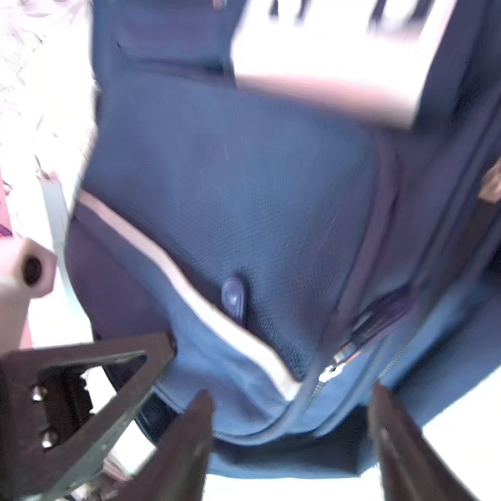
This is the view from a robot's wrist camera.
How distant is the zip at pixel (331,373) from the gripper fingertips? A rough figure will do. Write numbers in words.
Twenty-eight millimetres
